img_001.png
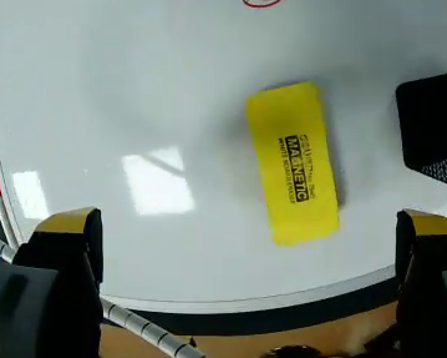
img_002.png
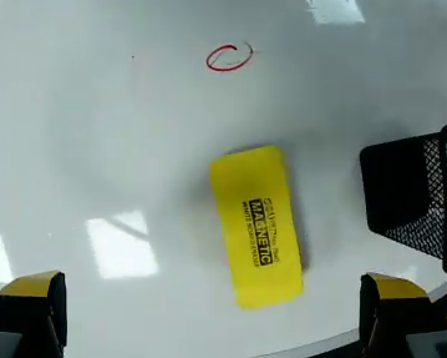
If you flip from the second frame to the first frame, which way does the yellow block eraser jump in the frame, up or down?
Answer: Up
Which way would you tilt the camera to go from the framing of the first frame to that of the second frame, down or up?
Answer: Up
